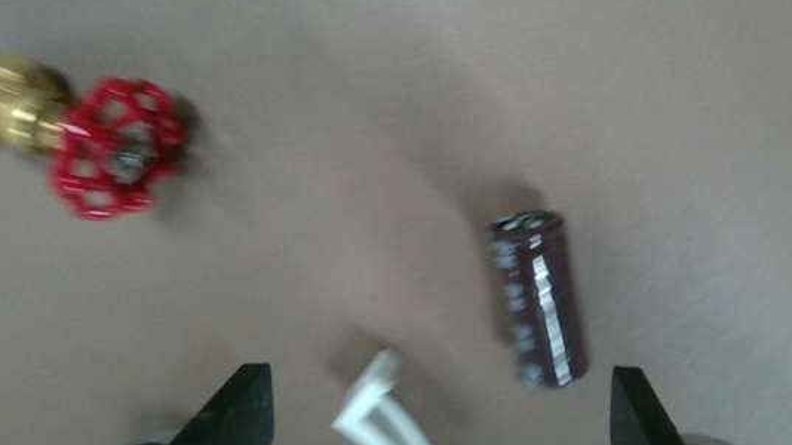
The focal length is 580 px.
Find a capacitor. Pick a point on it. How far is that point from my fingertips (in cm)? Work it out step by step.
Where the fingertips would meet: at (441, 397), depth ≈ 16.4 cm
Capacitor: at (536, 295), depth ≈ 20.8 cm
Ahead = object depth - fingertip depth = 20.8 - 16.4 = 4.4 cm
Right of the fingertips ≈ 3.1 cm
Down from the fingertips ≈ -2.0 cm
Straight-line distance = √(ahead² + right² + down²) = √(4.4² + 3.1² + (-2.0)²) = 5.7 cm
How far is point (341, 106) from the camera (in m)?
0.223
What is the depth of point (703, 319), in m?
0.239
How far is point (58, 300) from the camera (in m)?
0.240
